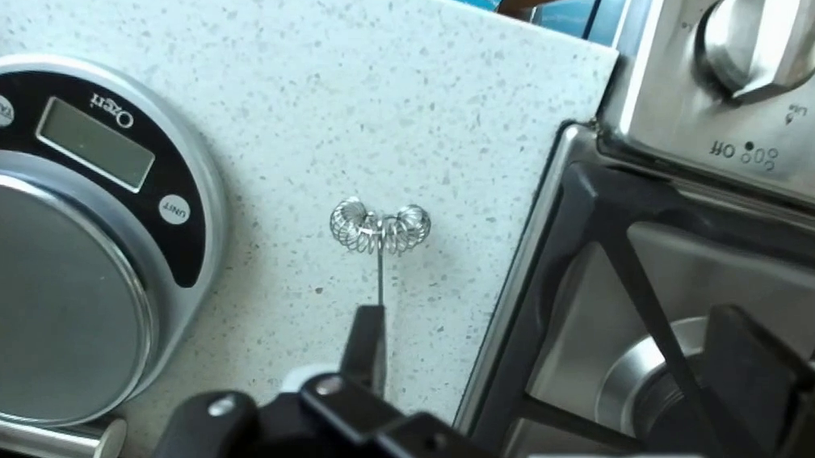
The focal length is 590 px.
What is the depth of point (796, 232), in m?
0.273
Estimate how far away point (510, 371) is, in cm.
30.4
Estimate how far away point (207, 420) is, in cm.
10.3
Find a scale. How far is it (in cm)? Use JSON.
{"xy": [68, 214], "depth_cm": 27.8}
